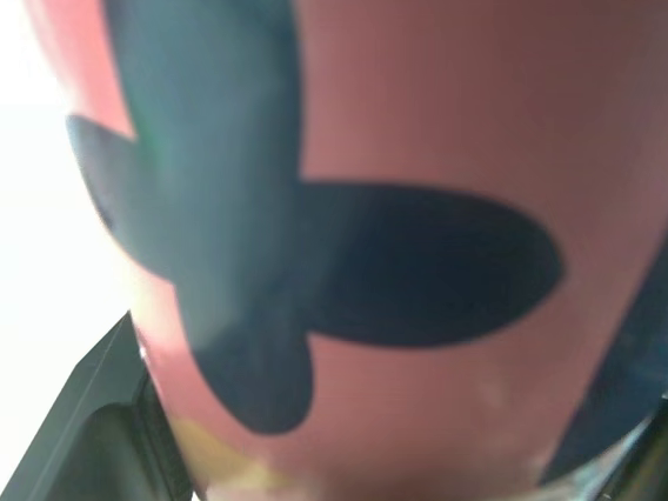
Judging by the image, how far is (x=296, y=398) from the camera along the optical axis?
0.069 metres

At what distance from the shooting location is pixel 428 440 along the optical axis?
6.9 cm

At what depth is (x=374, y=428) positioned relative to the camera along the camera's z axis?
0.226ft

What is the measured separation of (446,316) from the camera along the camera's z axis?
59 mm

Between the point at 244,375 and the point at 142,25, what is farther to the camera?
the point at 244,375

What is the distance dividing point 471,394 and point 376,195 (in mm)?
33

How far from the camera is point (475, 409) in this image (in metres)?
0.067

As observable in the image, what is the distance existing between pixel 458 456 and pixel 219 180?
5.5 centimetres

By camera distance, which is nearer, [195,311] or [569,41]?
[569,41]

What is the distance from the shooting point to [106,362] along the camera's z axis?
67mm

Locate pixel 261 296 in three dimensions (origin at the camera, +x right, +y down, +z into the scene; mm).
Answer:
(-10, 6, 62)

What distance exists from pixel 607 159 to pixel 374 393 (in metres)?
0.041

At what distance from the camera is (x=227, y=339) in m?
0.067

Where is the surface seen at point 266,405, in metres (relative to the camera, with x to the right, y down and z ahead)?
(-0.010, 0.024, 0.071)

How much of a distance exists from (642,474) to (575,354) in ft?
0.081

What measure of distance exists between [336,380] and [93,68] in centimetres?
5.1

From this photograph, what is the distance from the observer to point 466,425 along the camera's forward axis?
68 millimetres

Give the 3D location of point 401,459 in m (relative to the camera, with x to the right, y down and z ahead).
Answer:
(0.010, 0.032, 0.072)

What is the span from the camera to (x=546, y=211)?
5.3 cm

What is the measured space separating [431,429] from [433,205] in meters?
0.036
